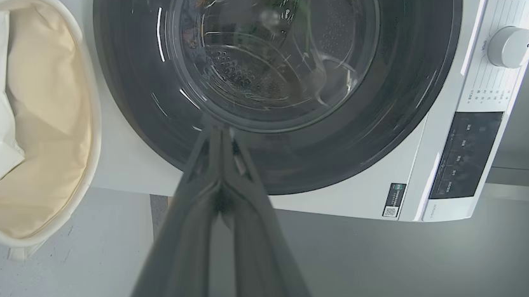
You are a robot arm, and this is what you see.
Gust hitting the dial on its outward-facing side: would it move right or left in the photo? Left
Which border of the frame, right or left, lies nearest the dial? Right
